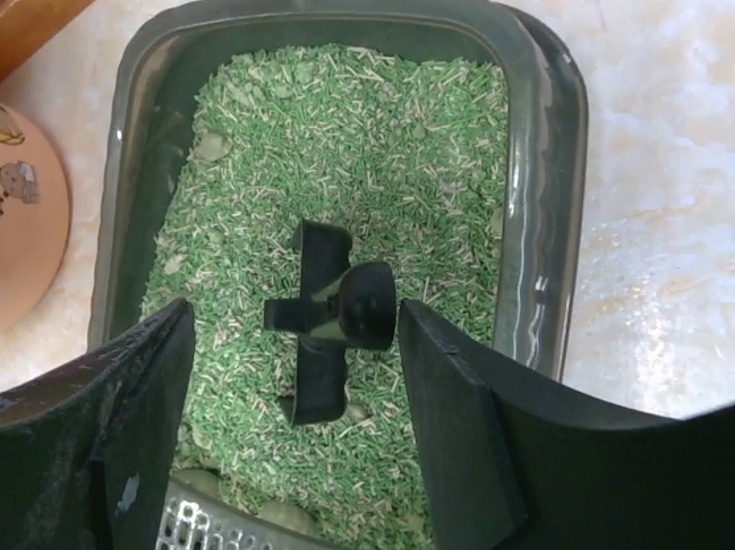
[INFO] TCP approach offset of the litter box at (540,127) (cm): 8.4
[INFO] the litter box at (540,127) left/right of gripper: right
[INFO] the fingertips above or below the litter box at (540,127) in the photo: below
